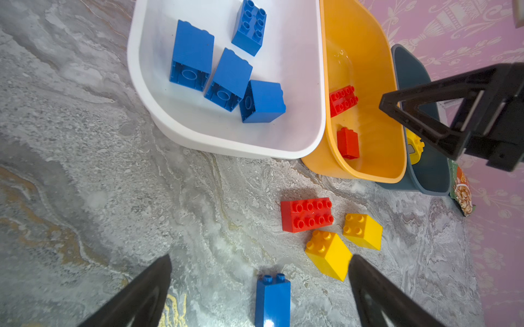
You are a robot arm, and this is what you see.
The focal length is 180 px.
Suppose a pointer is wrongly resting on the yellow brick near (328, 252) instead of the blue lego near (191, 63). To fix it, should it slide left or right in the picture? Format: JSON
=> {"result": "left"}
Is a rightward move in the image the correct choice for getting from the blue lego near (191, 63) to the yellow brick near (328, 252)? Format: JSON
=> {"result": "yes"}
